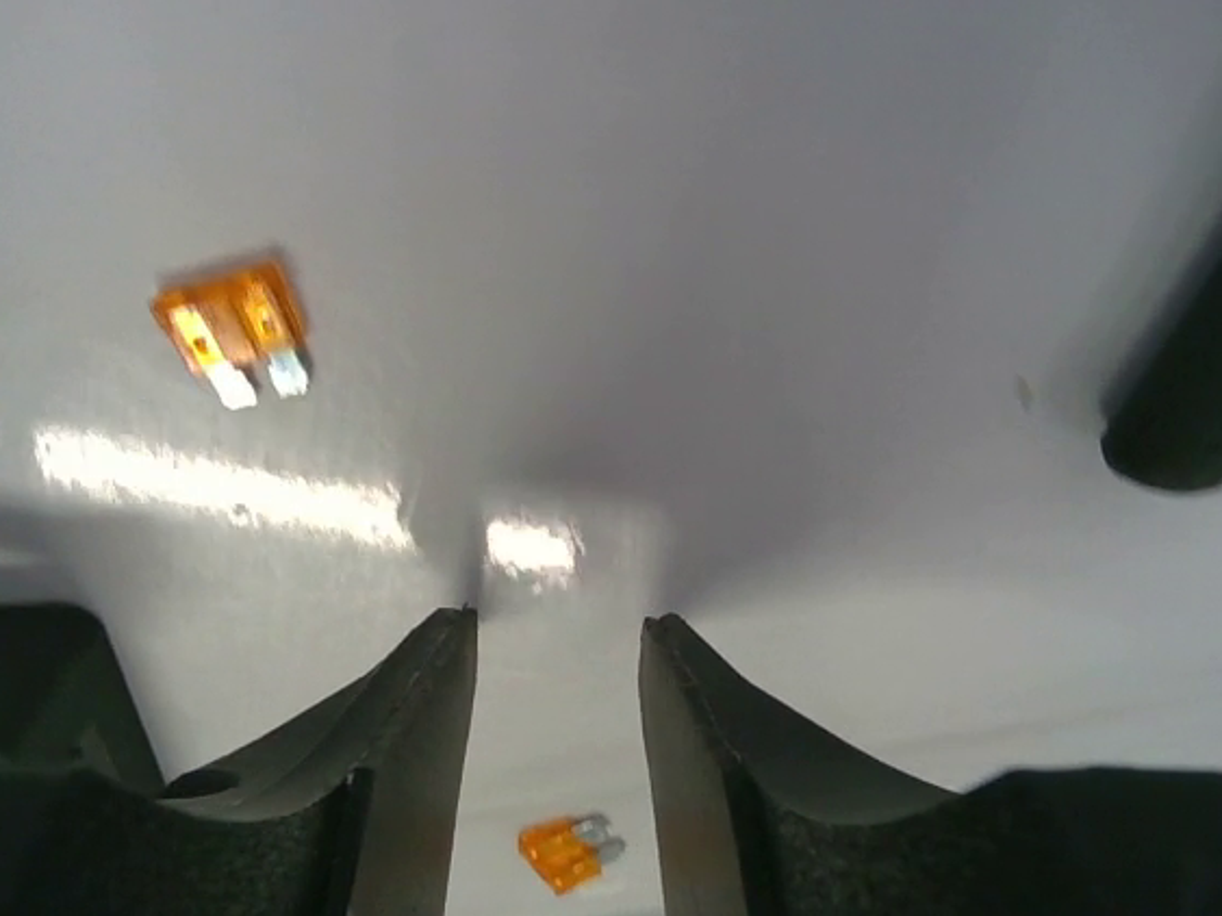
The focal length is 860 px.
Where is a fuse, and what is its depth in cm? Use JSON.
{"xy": [569, 851], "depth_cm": 18.9}
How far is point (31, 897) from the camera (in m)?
0.03
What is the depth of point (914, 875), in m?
0.04
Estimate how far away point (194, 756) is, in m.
0.17
